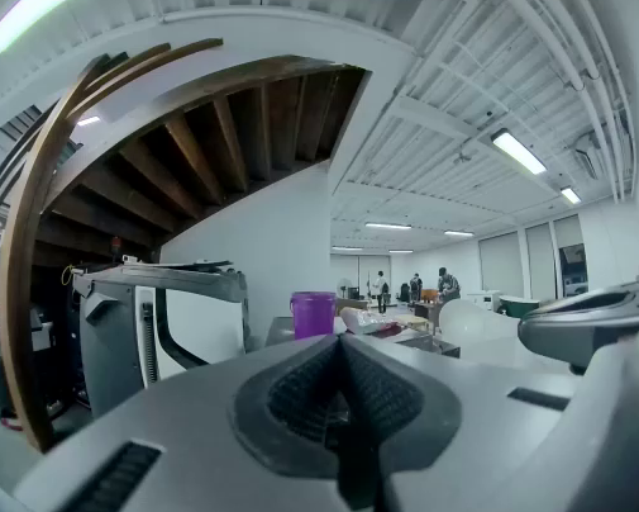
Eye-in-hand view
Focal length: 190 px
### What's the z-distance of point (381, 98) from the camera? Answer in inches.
44.0 in

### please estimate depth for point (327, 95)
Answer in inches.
45.6 in

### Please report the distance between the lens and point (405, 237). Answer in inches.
198.7 in

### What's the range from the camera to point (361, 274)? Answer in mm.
6074 mm

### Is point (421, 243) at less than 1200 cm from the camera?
yes

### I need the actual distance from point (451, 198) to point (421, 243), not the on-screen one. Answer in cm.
242.4 cm

